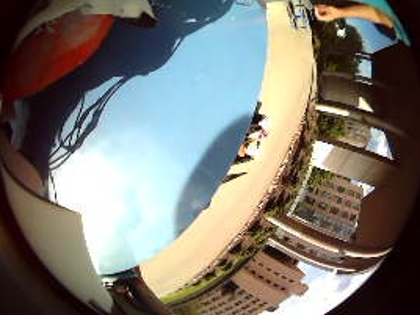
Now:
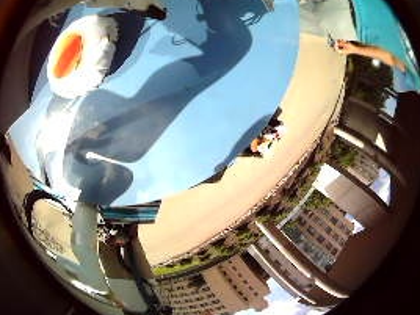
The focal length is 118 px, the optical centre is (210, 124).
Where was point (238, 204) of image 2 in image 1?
[244, 207]
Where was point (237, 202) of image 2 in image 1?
[241, 207]
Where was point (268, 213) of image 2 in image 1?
[276, 205]
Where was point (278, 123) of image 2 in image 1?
[260, 117]
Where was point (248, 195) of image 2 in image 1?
[250, 196]
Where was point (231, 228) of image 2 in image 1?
[243, 231]
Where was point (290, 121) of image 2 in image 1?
[272, 111]
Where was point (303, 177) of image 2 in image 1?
[299, 160]
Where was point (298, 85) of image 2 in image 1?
[271, 72]
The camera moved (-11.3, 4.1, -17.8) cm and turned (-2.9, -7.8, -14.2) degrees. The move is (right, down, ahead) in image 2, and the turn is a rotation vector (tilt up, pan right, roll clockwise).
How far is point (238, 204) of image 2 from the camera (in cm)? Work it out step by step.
In image 1: (244, 207)
Lens distortion: too large to triangulate
Depth ≈ 257.3 cm
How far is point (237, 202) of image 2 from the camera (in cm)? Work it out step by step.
In image 1: (241, 207)
Lens distortion: too large to triangulate
Depth ≈ 247.0 cm
